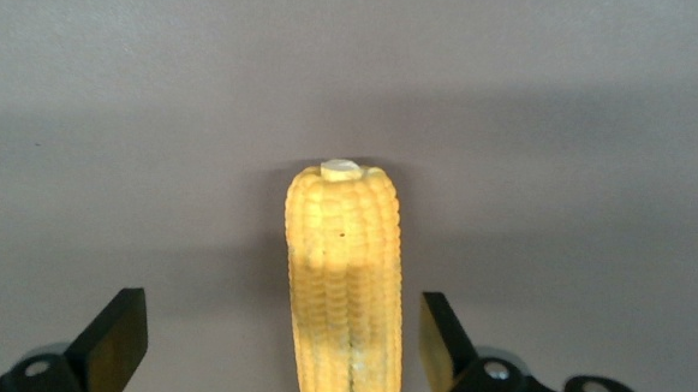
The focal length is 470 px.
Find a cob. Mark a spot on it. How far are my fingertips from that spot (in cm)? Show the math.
Where the fingertips would meet: pixel (287, 302), depth ≈ 16.4 cm
Cob: pixel (342, 220), depth ≈ 17.5 cm
Forward = object depth − fingertip depth = 17.5 − 16.4 = 1.1 cm
Right of the fingertips ≈ 2.0 cm
Down from the fingertips ≈ -2.7 cm
Distance = √(forward² + right² + down²) = √(1.1² + 2.0² + (-2.7)²) = 3.5 cm
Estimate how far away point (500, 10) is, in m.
0.205
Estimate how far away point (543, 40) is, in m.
0.206
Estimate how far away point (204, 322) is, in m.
0.236
